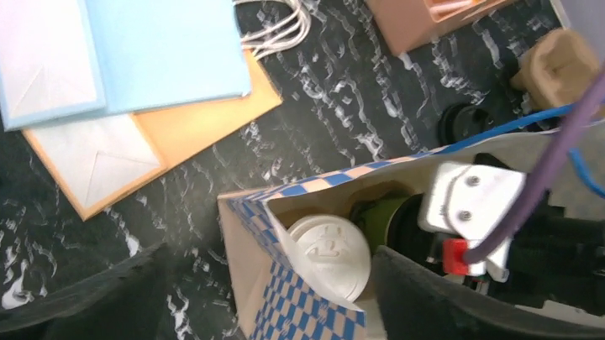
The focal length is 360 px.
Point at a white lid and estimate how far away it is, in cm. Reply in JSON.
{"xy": [328, 237], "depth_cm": 32.9}
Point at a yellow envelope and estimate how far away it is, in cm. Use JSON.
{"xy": [168, 133], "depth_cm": 41.7}
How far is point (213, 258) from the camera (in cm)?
42.5
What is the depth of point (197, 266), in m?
0.421
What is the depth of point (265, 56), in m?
0.454
